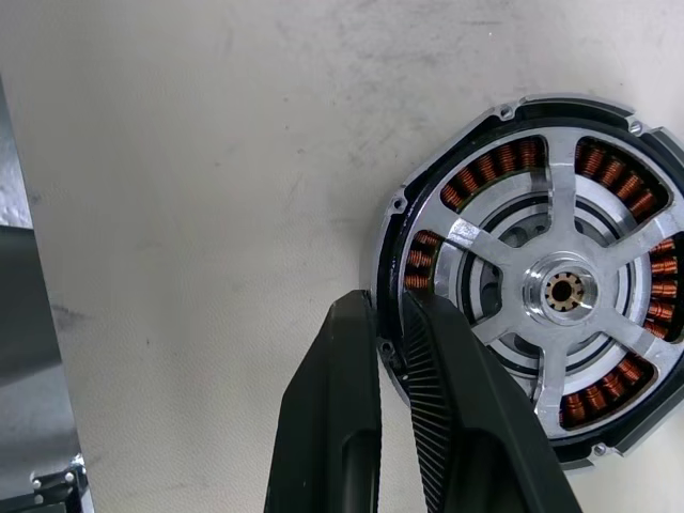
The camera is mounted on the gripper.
Is the distance from the camera to point [624, 269] smaller than the distance from the camera to point [325, 153]? Return JSON.
=> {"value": true}
Camera-to-point [48, 120] range in mm? Return JSON.
=> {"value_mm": 111}
how far is it point [56, 100] to point [624, 269]
Use mm. Return JSON.
=> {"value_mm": 151}
